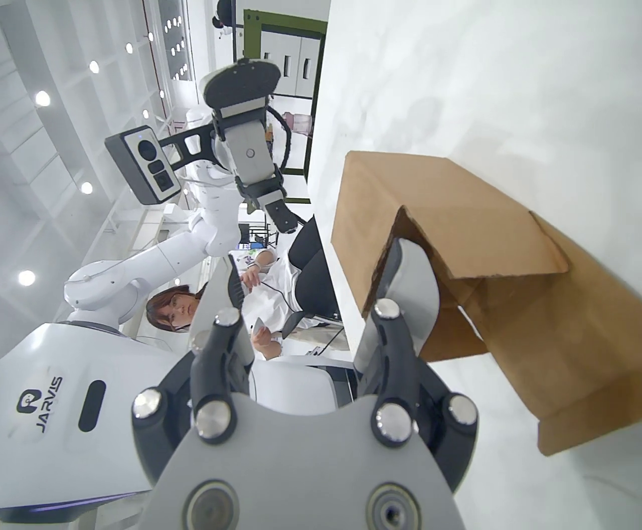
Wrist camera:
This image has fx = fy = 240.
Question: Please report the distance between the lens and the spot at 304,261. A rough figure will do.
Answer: 97 centimeters

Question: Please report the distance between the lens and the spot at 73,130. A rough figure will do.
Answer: 351 centimeters

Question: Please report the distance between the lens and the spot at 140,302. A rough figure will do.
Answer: 53 centimeters

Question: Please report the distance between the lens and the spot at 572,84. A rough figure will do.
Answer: 10 centimeters

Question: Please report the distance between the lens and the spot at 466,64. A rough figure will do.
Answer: 15 centimeters

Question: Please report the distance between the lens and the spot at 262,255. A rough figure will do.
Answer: 112 centimeters

